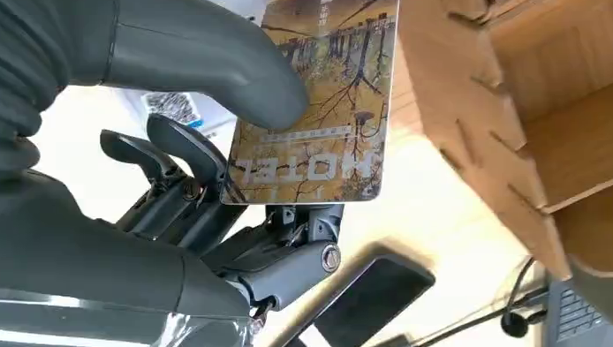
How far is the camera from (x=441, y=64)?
0.183 m

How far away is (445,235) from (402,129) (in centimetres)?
11.5

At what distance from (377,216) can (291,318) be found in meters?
0.123

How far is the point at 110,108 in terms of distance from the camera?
223 mm

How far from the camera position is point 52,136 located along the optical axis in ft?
0.742

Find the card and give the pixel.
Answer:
(322, 105)

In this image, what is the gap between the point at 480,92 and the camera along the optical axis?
6.19 inches

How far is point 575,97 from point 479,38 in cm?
9.2

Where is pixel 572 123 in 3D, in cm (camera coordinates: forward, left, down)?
(18.4, -12.9, -2.4)

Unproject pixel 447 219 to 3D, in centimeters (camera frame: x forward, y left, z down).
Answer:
(31.0, -11.4, 3.7)

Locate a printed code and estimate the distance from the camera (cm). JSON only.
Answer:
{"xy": [171, 107], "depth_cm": 21.5}

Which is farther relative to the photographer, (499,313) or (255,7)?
(499,313)

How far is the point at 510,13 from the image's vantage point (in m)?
0.137

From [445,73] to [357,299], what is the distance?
0.698 ft

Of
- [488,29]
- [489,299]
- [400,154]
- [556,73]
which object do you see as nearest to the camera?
[488,29]

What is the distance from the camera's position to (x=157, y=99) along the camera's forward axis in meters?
0.215

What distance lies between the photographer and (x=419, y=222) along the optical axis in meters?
0.305

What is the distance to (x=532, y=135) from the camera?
0.618 ft

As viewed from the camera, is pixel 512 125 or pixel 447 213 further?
pixel 447 213
